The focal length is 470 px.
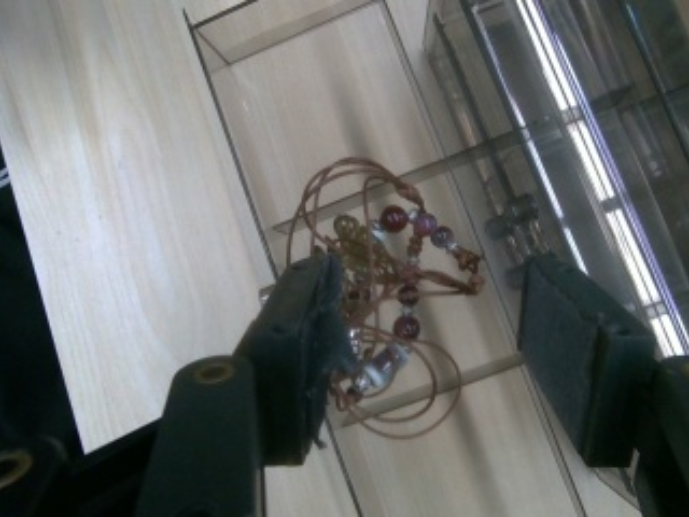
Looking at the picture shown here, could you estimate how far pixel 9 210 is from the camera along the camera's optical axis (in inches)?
13.58

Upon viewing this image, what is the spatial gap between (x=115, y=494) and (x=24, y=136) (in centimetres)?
26.1

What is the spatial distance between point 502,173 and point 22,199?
25.2 centimetres

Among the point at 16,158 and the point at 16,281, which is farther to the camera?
the point at 16,281

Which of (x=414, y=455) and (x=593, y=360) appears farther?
(x=414, y=455)

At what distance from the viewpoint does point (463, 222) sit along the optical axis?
0.235 meters

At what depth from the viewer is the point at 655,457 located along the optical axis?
0.065 m

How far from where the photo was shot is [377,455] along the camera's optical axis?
23.3 centimetres

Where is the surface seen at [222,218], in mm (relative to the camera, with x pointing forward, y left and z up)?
(248, 62, 21)

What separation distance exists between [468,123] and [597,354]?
0.190m

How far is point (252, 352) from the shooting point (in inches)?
2.89

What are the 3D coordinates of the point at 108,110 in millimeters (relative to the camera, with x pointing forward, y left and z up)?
(259, 124, 78)

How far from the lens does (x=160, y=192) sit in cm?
25.2

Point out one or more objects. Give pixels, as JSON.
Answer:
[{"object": "beaded cord necklace", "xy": [392, 276]}]

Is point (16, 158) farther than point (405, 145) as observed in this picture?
Yes

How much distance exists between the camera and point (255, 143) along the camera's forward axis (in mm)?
249

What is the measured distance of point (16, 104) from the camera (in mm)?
264

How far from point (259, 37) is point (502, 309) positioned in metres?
0.191
